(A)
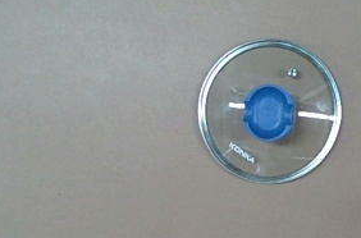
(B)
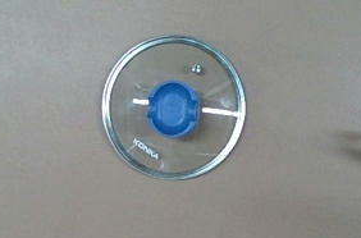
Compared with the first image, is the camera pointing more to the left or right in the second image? Right.
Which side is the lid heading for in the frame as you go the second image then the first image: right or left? Right.
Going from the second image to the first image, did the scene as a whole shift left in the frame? No.
